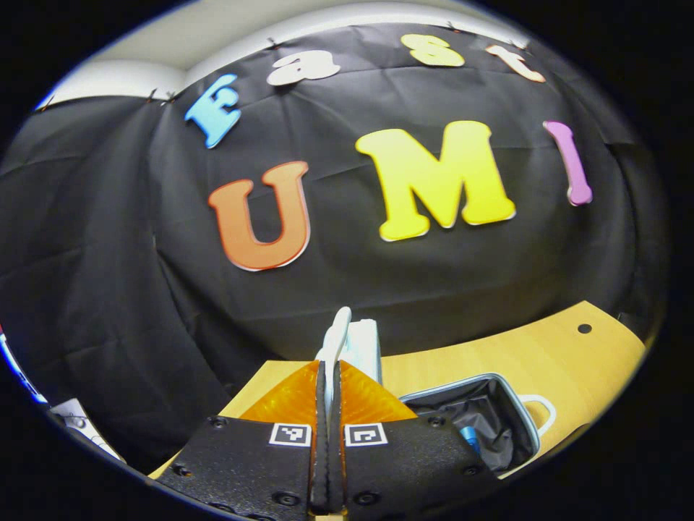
From where the picture was taken, point (457, 168) is about 44.2 centimetres away.
Relative to the camera, point (319, 204) sits at a depth of 53.1 centimetres.
From the viewpoint of this photo, point (192, 414) is 50.8 centimetres away.
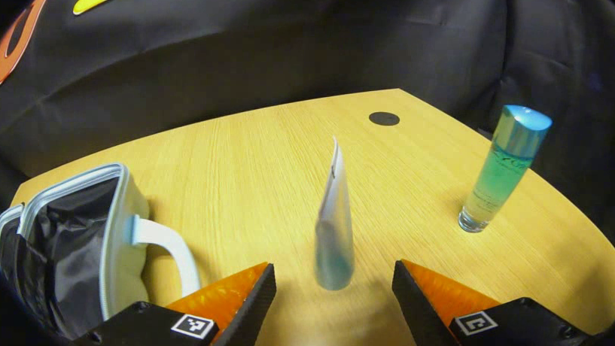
From where the picture was taken, point (260, 290) is about 11.3 centimetres away.
Relative to the camera, the light wooden table near (249, 180) sits at a depth of 27.9 centimetres.
From the viewpoint of this photo, point (484, 301) is 7.3 centimetres away.
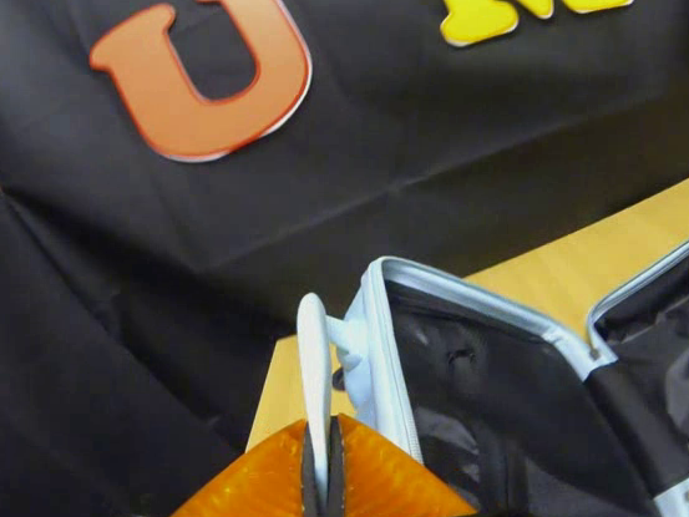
From where the picture was taken, point (592, 412) is about 25.9 centimetres away.
Relative to the camera, point (131, 452) sits at a depth of 55.0 centimetres.
From the viewpoint of this photo, point (226, 516) is 7.4 centimetres away.
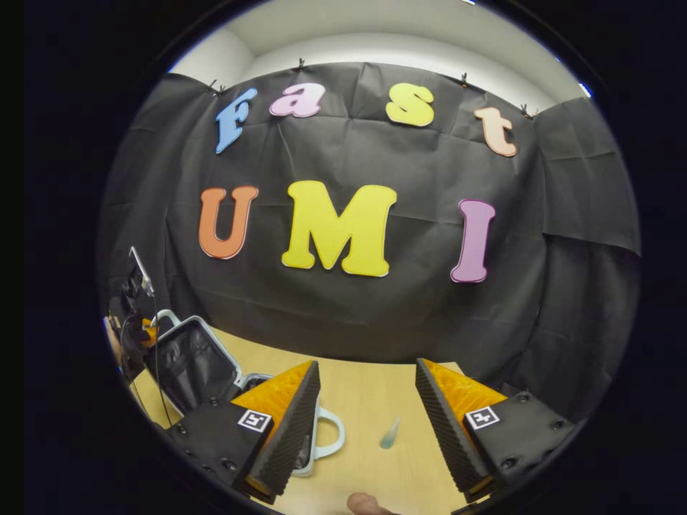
From where the picture was taken, point (549, 189) is about 64.9 centimetres away.
Relative to the camera, the black cloth wall near (353, 315) sits at a depth of 75.3 centimetres.
From the viewpoint of this photo, point (540, 229) is 69.1 centimetres away.
